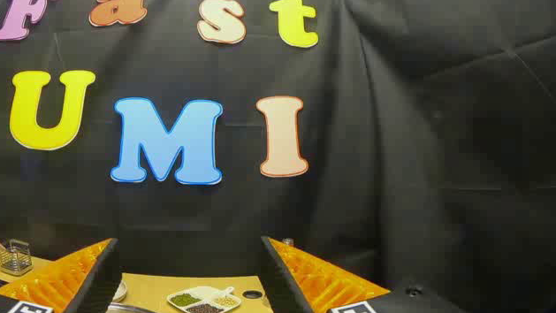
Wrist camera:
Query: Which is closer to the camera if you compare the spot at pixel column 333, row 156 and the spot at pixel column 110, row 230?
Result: the spot at pixel column 110, row 230
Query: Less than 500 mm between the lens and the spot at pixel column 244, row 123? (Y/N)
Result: N
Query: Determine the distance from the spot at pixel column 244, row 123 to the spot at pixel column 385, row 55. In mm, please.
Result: 593 mm
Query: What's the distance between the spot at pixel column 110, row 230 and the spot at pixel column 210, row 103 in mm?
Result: 588 mm
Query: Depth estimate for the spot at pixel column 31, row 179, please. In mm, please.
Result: 668 mm
